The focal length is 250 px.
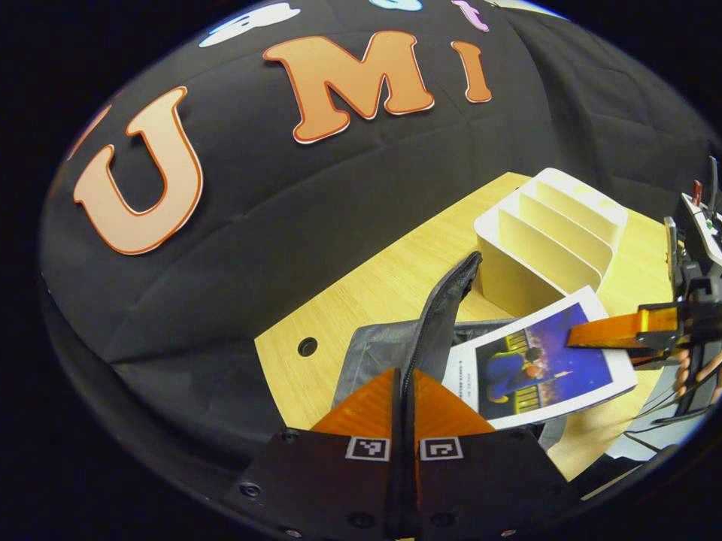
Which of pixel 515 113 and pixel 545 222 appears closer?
pixel 545 222

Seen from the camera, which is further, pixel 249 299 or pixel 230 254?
pixel 249 299

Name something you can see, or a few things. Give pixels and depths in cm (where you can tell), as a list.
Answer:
- blue picture cover (519, 368)
- white bookshelf (549, 240): 33.6 cm
- wooden table (383, 278): 63.9 cm

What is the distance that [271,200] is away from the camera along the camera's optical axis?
18.05 inches

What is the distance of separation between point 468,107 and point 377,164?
1.412 ft

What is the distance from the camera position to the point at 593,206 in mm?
323

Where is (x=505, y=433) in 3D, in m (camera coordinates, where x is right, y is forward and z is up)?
(0.048, 0.055, -0.067)

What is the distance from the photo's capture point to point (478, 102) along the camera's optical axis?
55.2cm

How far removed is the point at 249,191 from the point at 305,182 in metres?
0.122

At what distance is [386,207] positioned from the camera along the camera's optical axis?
2.051 ft

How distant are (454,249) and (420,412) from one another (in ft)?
1.944

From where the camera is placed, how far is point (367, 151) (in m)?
0.498

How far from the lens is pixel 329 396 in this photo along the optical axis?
17.38 inches

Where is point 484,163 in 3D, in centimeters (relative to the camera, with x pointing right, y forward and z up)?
(45.1, 74.0, 47.2)

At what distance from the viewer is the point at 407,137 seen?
523 mm

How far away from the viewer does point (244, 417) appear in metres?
0.585

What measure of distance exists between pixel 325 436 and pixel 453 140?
807 mm

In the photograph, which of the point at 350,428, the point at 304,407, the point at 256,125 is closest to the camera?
the point at 350,428
